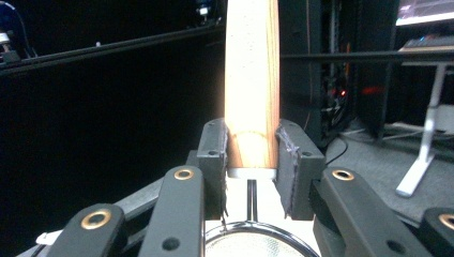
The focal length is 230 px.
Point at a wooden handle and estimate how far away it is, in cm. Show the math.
Position in the image: (253, 21)
Opposite edges: (225, 84), (277, 84)
Span in pixels = 277 - 225 = 52 px
Physical span ≈ 2.5 cm
Distance from the camera = focal length · physical span / span in pixels = 230 · 2.5 / 52 = 11.1 cm
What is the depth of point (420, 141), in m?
1.590
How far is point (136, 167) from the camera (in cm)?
110.6
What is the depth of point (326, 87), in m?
1.726
